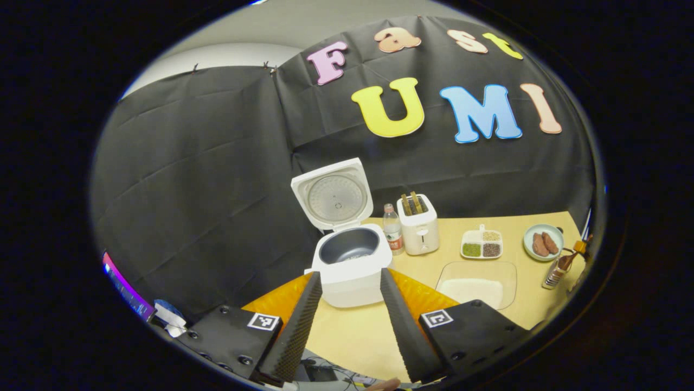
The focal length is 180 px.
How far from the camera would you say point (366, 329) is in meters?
0.354

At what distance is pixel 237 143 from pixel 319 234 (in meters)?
0.908

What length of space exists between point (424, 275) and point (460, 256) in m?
0.159

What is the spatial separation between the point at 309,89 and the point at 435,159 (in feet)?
2.965

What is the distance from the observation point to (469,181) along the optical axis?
0.693m

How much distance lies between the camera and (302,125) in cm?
103.6

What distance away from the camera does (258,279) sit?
0.836 metres

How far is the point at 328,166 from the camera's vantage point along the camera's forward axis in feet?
1.901

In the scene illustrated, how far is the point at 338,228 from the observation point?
69.1cm

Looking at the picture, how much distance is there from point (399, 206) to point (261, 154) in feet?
2.821

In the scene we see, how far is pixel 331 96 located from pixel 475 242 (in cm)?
110.2

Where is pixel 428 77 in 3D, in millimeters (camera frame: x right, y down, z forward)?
(378, -635, 542)

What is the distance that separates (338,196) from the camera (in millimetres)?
631

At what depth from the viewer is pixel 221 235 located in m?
0.716

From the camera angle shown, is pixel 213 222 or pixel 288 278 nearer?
pixel 213 222

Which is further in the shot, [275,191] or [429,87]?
[275,191]

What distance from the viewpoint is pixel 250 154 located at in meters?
0.885

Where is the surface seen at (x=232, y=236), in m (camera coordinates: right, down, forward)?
(-0.613, 0.228, 0.769)

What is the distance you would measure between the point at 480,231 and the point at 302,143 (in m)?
1.168

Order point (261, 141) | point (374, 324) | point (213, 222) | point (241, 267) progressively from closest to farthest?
point (374, 324)
point (213, 222)
point (241, 267)
point (261, 141)

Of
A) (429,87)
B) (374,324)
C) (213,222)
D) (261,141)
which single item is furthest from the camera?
(261,141)

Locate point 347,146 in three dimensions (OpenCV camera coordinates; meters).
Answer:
(0.003, -0.341, 0.955)

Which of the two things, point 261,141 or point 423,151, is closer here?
point 423,151
